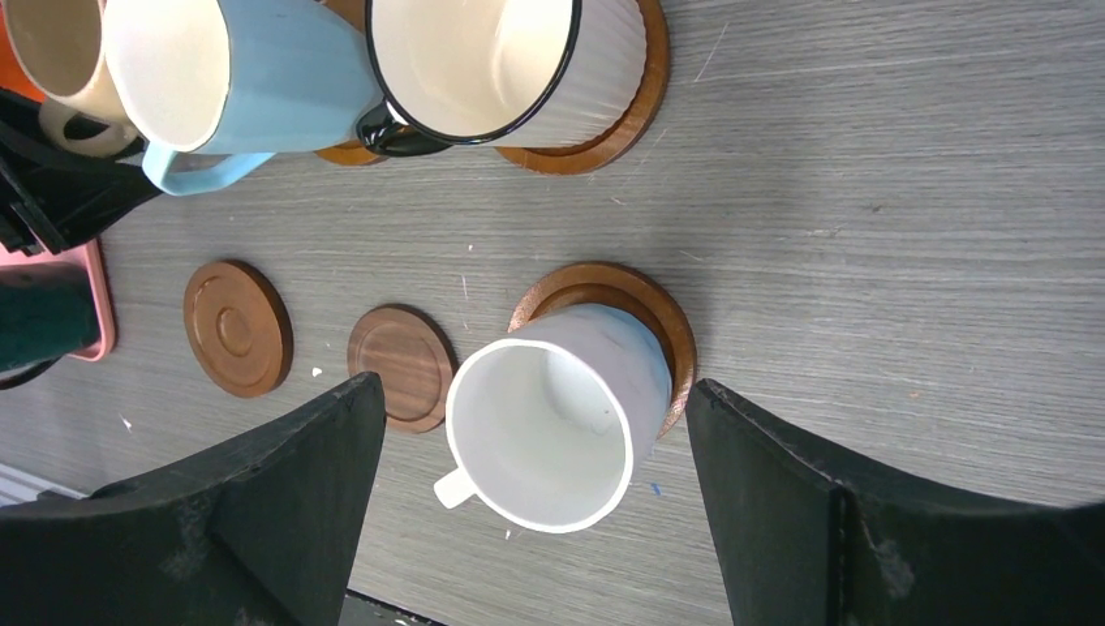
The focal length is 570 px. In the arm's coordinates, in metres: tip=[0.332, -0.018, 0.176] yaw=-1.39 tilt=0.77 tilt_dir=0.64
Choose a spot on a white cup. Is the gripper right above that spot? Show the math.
White cup: pixel (558, 401)
Going straight down, the gripper lands at: (660, 297)
Offset right in the image: about -0.057 m
Offset up in the image: about -0.065 m
Image right, in the arm's axes = (cos(yaw), sin(yaw)) = (cos(-1.39), sin(-1.39)) = (0.180, -0.984)
Image up, in the arm's axes = (-sin(yaw), cos(yaw)) = (0.984, 0.180)
Move = offset right * image right + offset up * image up = -0.057 * (0.180, -0.984) + (-0.065) * (0.984, 0.180) = (-0.074, 0.044) m
Target = tip + move = (0.332, -0.018) + (-0.074, 0.044) = (0.258, 0.026) m
Distance to move = sqrt((-0.074)^2 + 0.044^2) = 0.086 m
Lined up (within 0.02 m)? 0.086 >= 0.02, so no
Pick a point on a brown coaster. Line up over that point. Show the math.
Brown coaster: pixel (236, 316)
Going straight down, the gripper lands at: (660, 297)
Offset right in the image: about -0.329 m
Offset up in the image: about -0.036 m
Image right, in the arm's axes = (cos(yaw), sin(yaw)) = (cos(-1.39), sin(-1.39)) = (0.180, -0.984)
Image up, in the arm's axes = (-sin(yaw), cos(yaw)) = (0.984, 0.180)
Move = offset right * image right + offset up * image up = -0.329 * (0.180, -0.984) + (-0.036) * (0.984, 0.180) = (-0.095, 0.317) m
Target = tip + move = (0.332, -0.018) + (-0.095, 0.317) = (0.237, 0.299) m
Distance to move = sqrt((-0.095)^2 + 0.317^2) = 0.331 m
Already lined up (within 0.02 m)? 0.331 >= 0.02, so no
